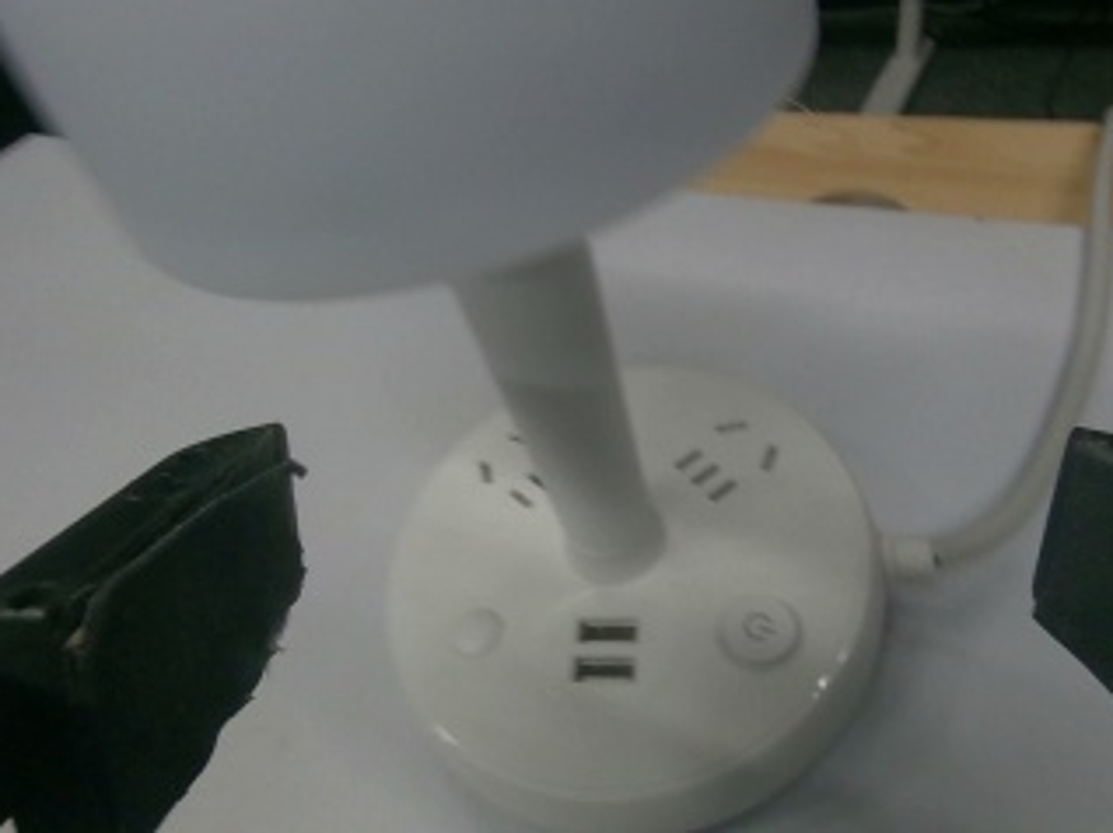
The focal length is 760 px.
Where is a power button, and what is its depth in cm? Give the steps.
Pixel: (757, 624)
Edges: (719, 631), (799, 631)
Size in pixels = 799 − 719 = 80 px
True size ≈ 1.6 cm
Distance from the camera = focal length × true size / size in pixels = 760 × 1.6 / 80 = 15.2 cm
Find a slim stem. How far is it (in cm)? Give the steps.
Pixel: (561, 404)
Edges: (523, 439), (622, 395)
Size in pixels = √((622 − 523)² + (439 − 395)²) = 108 px
True size ≈ 2.0 cm
Distance from the camera = focal length × true size / size in pixels = 760 × 2.0 / 108 = 14.1 cm
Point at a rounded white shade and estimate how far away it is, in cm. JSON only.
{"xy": [390, 113], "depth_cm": 6.3}
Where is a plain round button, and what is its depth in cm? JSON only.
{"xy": [481, 631], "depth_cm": 17.2}
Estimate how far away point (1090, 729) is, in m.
0.160
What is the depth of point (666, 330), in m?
0.266
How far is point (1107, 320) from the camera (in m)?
0.226
